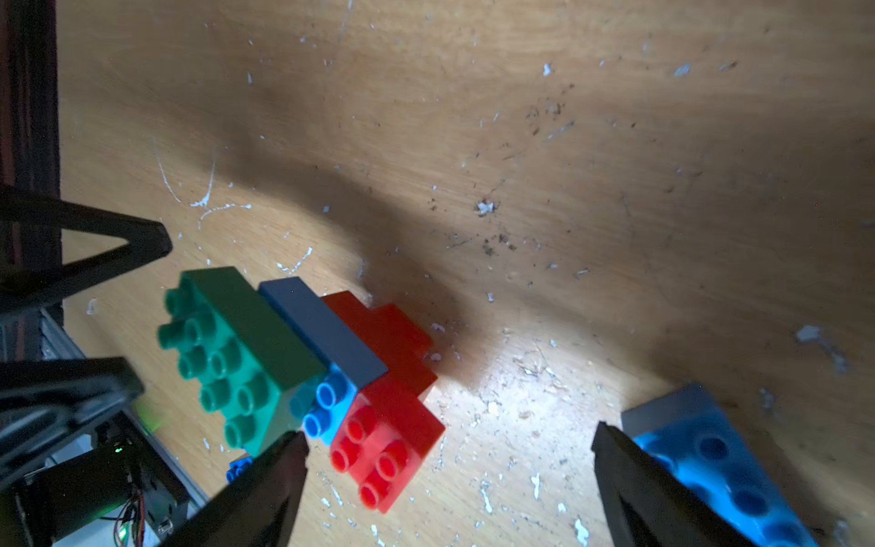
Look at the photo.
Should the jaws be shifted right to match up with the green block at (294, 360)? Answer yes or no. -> no
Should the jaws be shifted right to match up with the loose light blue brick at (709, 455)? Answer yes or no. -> yes
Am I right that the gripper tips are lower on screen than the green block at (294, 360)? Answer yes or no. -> yes
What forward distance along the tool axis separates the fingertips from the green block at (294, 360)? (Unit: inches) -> about 0.7 in
